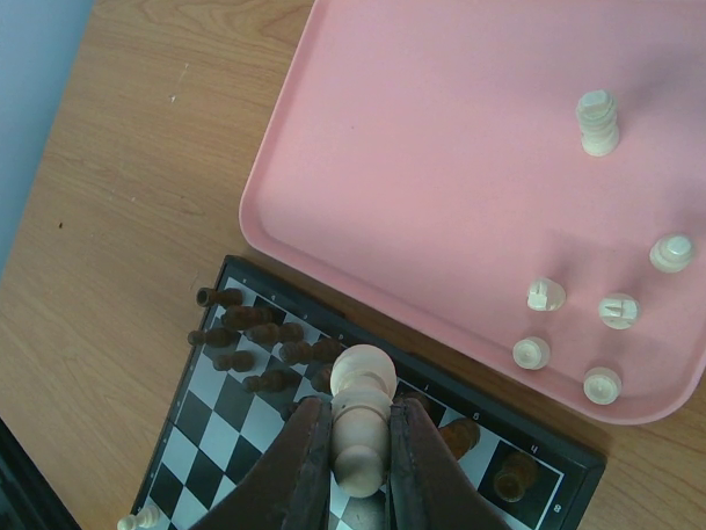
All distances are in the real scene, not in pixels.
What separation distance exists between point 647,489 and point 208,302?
0.904 feet

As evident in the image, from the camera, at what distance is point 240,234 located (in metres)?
0.371

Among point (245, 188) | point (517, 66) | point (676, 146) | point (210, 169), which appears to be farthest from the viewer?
point (210, 169)

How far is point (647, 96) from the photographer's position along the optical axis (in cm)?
22.9

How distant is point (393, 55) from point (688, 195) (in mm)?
200

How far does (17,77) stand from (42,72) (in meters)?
0.028

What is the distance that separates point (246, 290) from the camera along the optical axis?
0.338 meters

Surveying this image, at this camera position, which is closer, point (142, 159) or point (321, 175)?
point (321, 175)

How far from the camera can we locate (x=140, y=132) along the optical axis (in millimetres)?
461

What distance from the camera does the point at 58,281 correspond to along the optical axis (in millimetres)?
509

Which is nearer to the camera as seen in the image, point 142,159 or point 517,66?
point 517,66

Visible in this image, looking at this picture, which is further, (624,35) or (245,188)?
(245,188)

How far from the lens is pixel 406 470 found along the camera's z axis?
2.50 inches

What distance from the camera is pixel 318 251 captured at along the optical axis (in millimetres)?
326

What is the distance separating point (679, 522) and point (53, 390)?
0.548m

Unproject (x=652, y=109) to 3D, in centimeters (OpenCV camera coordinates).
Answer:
(15.3, -7.9, 22.7)

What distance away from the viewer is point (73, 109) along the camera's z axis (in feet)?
1.767

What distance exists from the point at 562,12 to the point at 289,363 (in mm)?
254

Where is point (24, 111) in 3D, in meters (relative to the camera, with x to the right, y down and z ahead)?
(-0.427, -0.199, 0.590)

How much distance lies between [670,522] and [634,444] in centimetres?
3.5

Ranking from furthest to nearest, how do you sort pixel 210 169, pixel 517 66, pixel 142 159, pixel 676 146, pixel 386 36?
pixel 142 159 > pixel 210 169 > pixel 386 36 > pixel 517 66 > pixel 676 146

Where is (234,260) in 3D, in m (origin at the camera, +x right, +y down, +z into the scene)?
(-0.091, -0.004, 0.351)

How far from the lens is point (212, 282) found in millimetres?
381
